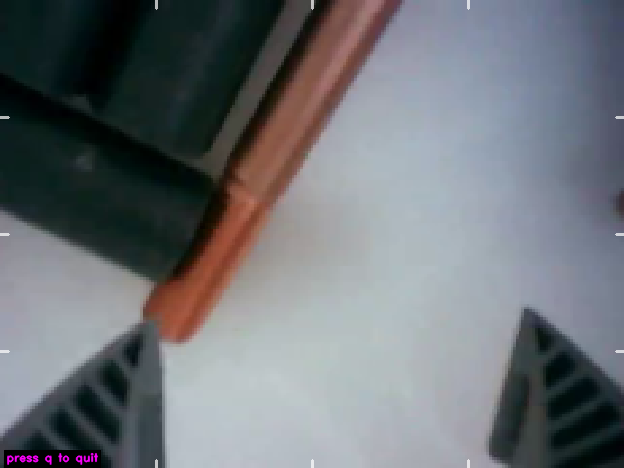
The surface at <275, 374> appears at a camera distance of 132 mm.
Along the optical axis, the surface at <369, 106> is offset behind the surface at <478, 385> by 39 mm.
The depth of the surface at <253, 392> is 130 mm.
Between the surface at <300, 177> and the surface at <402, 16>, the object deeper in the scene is the surface at <402, 16>.
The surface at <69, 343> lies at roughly 134 mm from the camera.
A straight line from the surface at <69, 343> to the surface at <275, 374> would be 63 mm long.
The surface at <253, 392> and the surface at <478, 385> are 67 mm apart.
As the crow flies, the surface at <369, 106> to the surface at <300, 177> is 41 mm.
